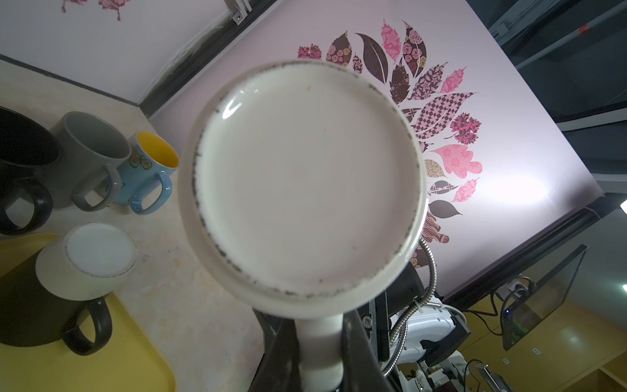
The image puts the spot at pixel [193, 164] at a depth of 5.9 cm.
Of the two, the spot at pixel [350, 351] and the spot at pixel [502, 254], the one nearest the camera is the spot at pixel [350, 351].
The distance between the lens and the spot at pixel [559, 259] is 49.0 cm.
Relative to the camera, the spot at pixel [408, 211] sits at a depth of 6.7 cm.
The z-distance from the camera to the spot at pixel [457, 253] is 67.5 cm.
